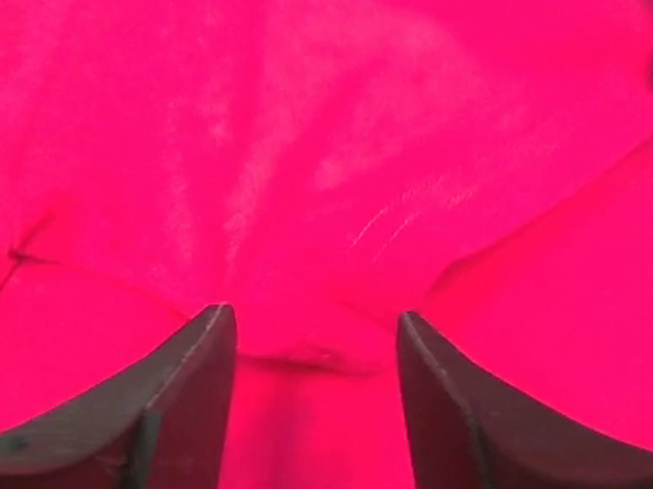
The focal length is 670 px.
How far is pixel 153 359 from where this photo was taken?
10.8 cm

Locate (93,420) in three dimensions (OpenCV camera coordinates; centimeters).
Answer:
(-2.9, 2.2, 8.3)

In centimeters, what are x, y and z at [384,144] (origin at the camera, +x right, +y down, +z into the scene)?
(1.8, -3.1, 20.7)

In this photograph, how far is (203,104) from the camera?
20.3 cm

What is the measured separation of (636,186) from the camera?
0.734 feet

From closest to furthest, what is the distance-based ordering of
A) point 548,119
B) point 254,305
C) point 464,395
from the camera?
point 464,395, point 254,305, point 548,119

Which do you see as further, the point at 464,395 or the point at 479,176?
the point at 479,176

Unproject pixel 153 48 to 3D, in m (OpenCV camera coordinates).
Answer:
(-0.053, -0.060, 0.203)

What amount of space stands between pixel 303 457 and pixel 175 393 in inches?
4.32

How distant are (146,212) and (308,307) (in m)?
0.06

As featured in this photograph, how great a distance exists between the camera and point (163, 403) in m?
0.09

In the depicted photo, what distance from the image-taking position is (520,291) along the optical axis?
0.697 ft

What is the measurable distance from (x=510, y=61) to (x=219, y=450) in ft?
0.51

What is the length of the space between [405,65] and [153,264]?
3.99 inches

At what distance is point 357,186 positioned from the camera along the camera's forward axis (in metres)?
0.20

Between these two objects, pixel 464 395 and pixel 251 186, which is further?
pixel 251 186

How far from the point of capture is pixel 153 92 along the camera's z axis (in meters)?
0.20

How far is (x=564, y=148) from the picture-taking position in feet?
0.68

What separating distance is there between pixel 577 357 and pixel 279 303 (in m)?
0.10

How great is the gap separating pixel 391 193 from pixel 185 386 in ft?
0.38

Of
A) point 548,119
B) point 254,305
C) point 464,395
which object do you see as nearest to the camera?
point 464,395

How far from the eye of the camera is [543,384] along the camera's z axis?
21.0cm
